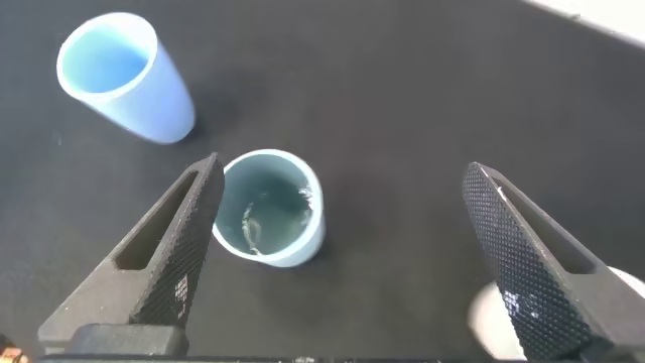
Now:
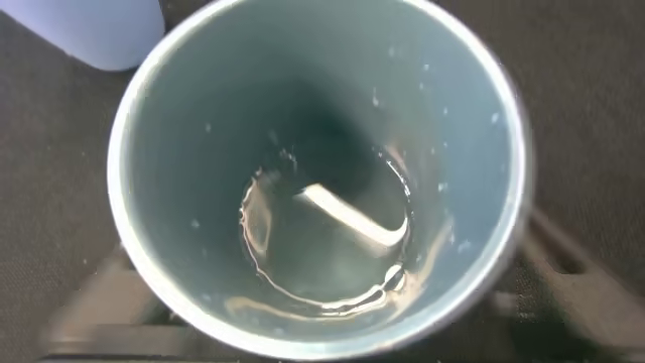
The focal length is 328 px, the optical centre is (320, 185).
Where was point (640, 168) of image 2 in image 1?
[444, 190]
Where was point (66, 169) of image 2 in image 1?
[147, 201]
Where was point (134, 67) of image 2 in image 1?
[179, 141]
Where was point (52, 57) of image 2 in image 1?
[131, 136]
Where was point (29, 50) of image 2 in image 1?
[118, 132]
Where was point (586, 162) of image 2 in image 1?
[418, 188]
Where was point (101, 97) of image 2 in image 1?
[162, 159]
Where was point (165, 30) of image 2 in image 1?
[194, 118]
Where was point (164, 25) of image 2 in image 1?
[194, 115]
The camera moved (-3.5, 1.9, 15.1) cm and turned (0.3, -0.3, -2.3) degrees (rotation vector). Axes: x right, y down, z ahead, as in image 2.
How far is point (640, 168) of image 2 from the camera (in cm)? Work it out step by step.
Match in image 1: (444, 190)
Lens distortion: small
Corrected for the turn = (444, 190) rotated by (-0.3, 0.3, 2.3) degrees = (446, 197)
Shift in x = 446 - 640 = -194 px
Pixels from centre = 446 - 320 = 126 px
Depth = (focal length * move right - pixels from centre * move ahead) / shift = (328 * (-3.5) - 126 * 15.1) / (-194) = (-1148 - 1902.6) / (-194) = -3050.6 / (-194) = 15.7 cm
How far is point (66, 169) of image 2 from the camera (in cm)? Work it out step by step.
Match in image 1: (147, 201)
Lens distortion: small
Corrected for the turn = (147, 201) rotated by (-0.3, 0.3, 2.3) degrees = (149, 196)
Shift in x = 149 - 66 = 83 px
Pixels from centre = 149 - 320 = -171 px
Depth = (focal length * move right - pixels from centre * move ahead) / shift = (328 * (-3.5) - (-171) * 15.1) / 83 = (-1148 - (-2582.1)) / 83 = 1434.1 / 83 = 17.3 cm
